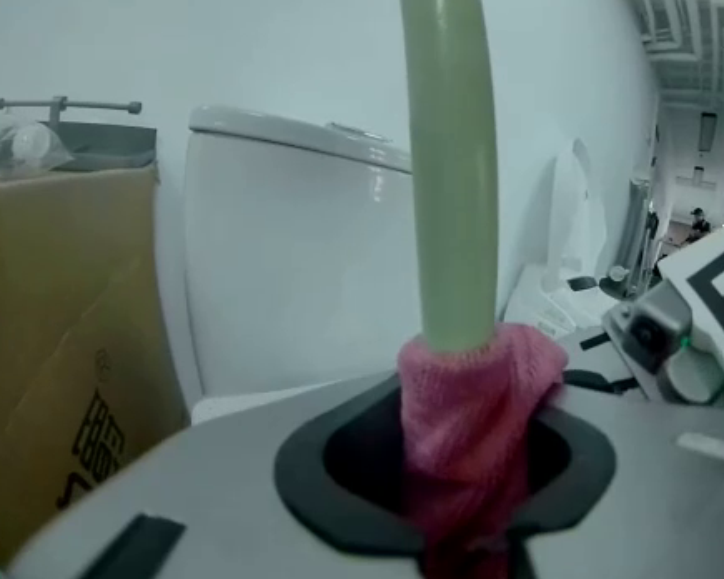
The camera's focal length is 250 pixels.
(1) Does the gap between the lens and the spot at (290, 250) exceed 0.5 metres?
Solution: nope
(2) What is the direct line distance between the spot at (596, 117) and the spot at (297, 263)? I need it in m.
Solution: 1.479
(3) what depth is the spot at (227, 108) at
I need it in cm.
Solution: 19.4
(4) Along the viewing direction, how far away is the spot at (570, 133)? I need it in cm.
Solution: 65.4
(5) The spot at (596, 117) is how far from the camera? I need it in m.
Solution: 0.683
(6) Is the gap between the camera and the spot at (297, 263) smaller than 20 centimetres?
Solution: nope
